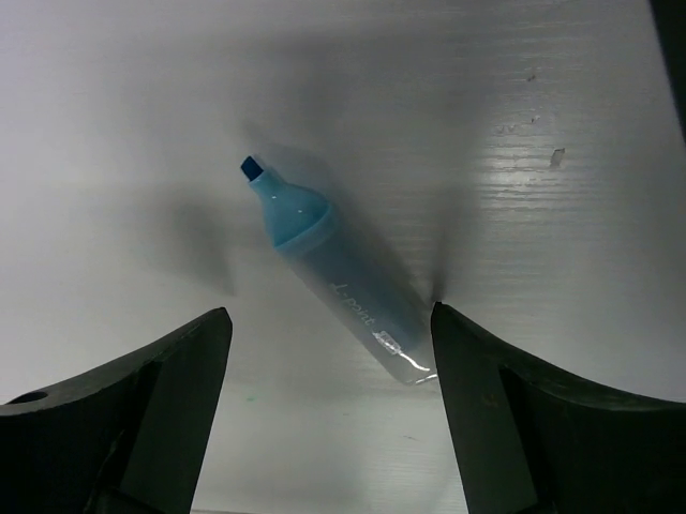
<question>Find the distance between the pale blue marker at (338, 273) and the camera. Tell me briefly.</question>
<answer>Roughly 13.7 centimetres.</answer>
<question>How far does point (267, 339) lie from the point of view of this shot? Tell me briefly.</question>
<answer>17.8 centimetres from the camera.</answer>
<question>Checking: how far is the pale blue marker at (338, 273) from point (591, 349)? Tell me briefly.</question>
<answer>About 10.9 centimetres, straight-line.</answer>
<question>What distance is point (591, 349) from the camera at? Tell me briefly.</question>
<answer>16.7 centimetres.</answer>
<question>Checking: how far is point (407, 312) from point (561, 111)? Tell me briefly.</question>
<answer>I get 8.0 centimetres.</answer>
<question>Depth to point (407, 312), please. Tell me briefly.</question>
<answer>Approximately 15.4 centimetres.</answer>
